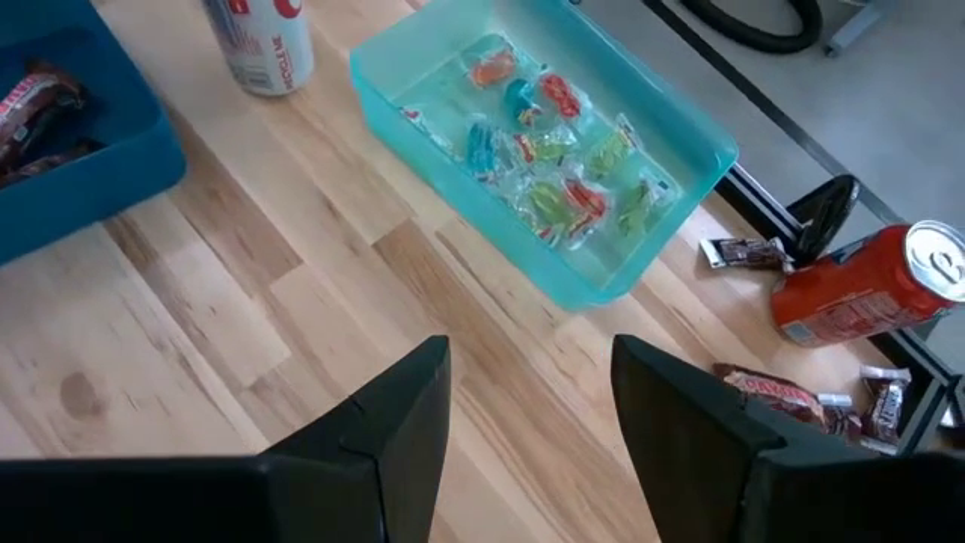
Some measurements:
**What's the lateral misalignment of the light green basket at (545, 144) relative to the jaws?**
Right by 0.033 metres.

**Measure how far the red can at (866, 287) is from the gripper's fingertips.**
About 0.323 metres.

**What distance is the light green basket at (545, 144) from the camera at?**
About 0.412 metres.

